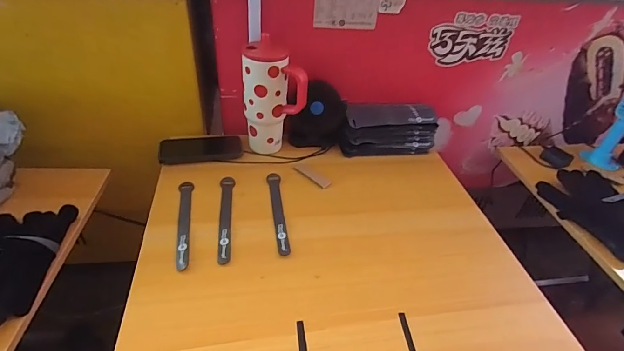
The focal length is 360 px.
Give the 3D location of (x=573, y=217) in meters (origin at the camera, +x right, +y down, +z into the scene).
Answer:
(0.536, 0.087, 0.735)

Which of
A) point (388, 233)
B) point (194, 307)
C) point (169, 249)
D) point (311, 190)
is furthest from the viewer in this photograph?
point (311, 190)

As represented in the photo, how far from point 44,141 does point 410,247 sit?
31.80 inches

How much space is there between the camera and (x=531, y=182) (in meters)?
0.816

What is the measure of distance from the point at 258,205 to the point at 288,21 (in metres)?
0.359

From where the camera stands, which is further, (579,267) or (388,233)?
(579,267)

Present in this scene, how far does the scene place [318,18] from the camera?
70.4 cm

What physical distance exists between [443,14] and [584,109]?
0.500 metres

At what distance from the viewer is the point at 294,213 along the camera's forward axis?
0.630 metres

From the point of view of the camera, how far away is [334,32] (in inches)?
28.60

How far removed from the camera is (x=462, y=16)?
2.385 ft

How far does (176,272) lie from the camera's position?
1.698 ft

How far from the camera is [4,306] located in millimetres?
494

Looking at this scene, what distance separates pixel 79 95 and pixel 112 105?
0.241ft

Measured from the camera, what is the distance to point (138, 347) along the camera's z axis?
431 millimetres

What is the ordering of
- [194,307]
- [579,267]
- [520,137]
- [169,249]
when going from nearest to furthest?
[194,307] → [169,249] → [520,137] → [579,267]

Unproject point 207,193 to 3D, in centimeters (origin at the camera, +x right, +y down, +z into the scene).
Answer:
(-19.2, 3.3, 65.5)

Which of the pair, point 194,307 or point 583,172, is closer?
point 194,307

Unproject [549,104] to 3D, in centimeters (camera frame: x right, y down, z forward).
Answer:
(59.5, -17.9, 89.6)

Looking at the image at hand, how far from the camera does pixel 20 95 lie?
732 millimetres

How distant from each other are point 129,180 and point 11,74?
0.346 meters

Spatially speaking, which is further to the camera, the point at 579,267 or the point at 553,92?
the point at 579,267

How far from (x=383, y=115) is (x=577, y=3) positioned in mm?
450
